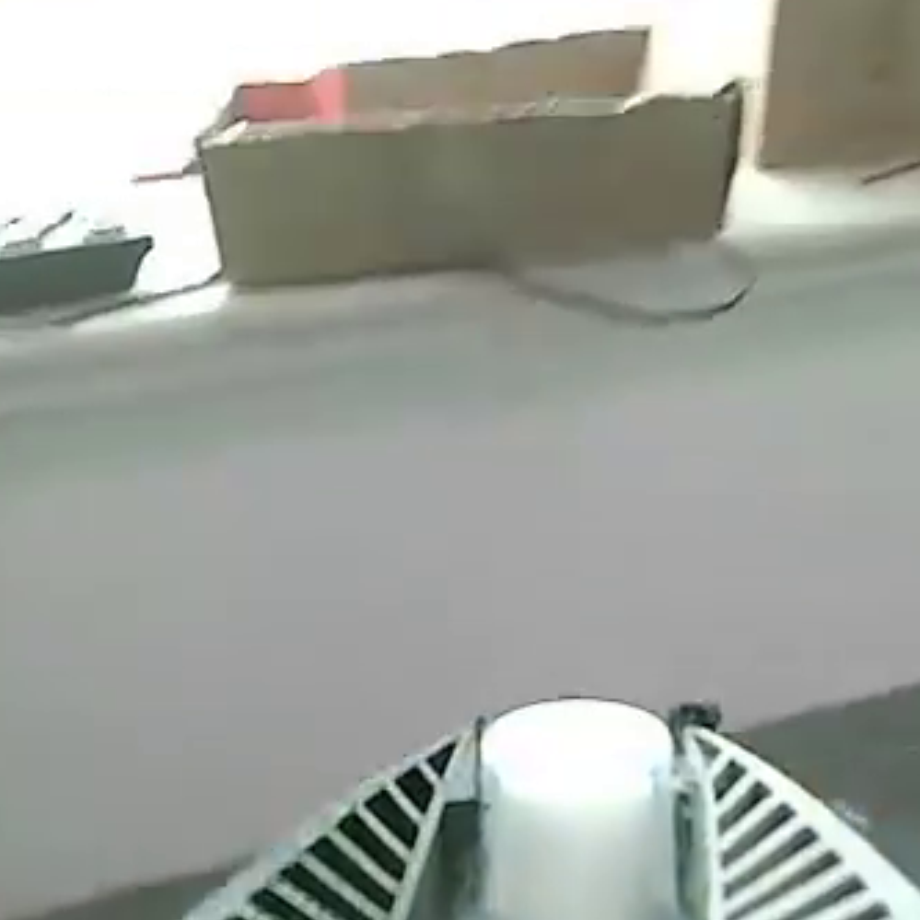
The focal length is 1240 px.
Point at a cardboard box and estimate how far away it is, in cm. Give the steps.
Location: (526, 150)
Endpoints: (209, 195), (738, 126)
Size in pixels = sqrt((738 - 209)**2 + (195 - 126)**2) = 533 px
Actual size ~ 17.6 cm
Distance = focal length * actual size / size in pixels = 1240 * 17.6 / 533 = 40.9 cm
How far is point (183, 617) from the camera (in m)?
0.518
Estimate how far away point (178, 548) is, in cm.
50.2
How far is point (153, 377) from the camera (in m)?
0.445
